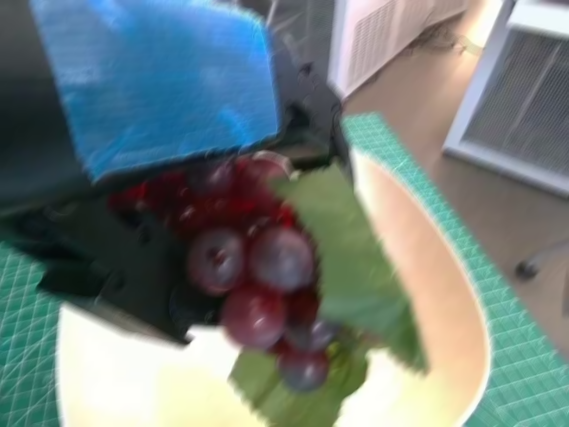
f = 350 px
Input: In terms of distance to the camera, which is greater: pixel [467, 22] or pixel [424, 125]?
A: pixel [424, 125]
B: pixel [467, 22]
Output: B
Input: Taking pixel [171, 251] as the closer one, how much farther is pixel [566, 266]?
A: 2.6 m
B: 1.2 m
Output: B
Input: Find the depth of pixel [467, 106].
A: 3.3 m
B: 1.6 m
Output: B
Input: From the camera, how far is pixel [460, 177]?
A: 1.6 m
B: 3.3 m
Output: A
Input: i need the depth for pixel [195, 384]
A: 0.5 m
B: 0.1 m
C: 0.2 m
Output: C
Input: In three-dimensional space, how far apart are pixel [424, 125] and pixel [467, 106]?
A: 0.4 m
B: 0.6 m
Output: A
